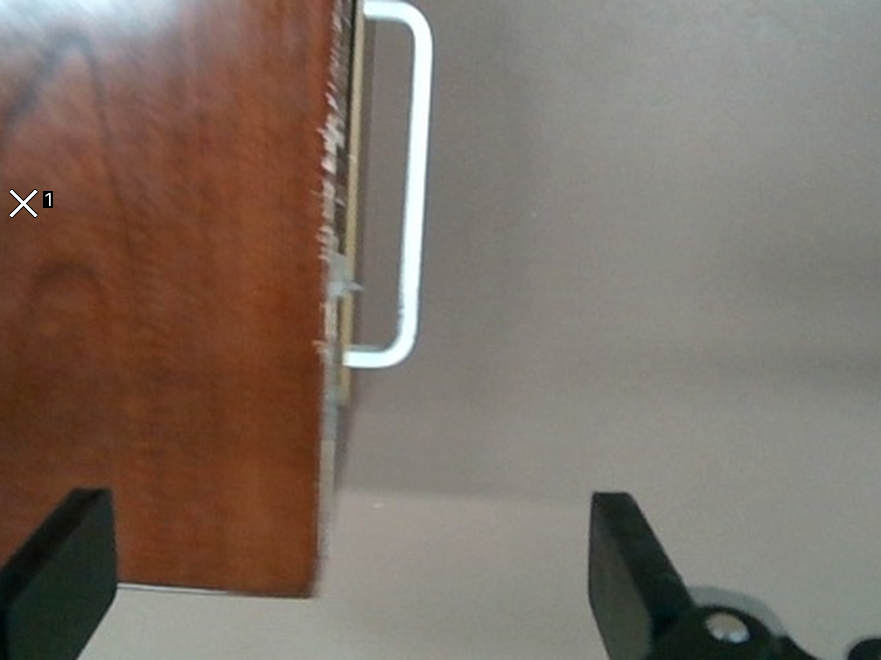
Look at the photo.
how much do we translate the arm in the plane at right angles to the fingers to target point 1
Left 13.8 cm, up 6.0 cm
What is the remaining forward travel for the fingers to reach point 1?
15.6 cm
